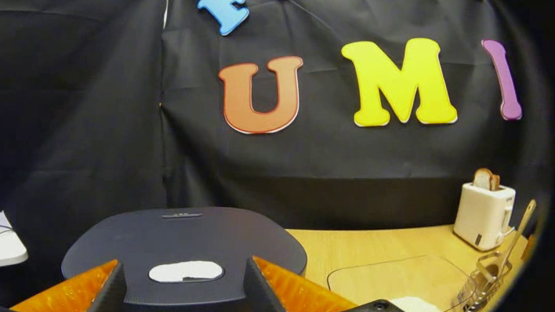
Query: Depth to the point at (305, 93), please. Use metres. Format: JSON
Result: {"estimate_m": 0.724}
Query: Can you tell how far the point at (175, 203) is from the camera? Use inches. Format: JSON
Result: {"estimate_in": 34.5}
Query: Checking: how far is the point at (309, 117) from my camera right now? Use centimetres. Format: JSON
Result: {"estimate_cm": 71.8}
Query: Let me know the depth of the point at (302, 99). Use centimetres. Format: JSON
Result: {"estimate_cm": 72.7}
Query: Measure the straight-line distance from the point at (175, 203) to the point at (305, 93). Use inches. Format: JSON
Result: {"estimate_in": 25.5}
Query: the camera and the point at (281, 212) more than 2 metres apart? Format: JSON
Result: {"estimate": false}
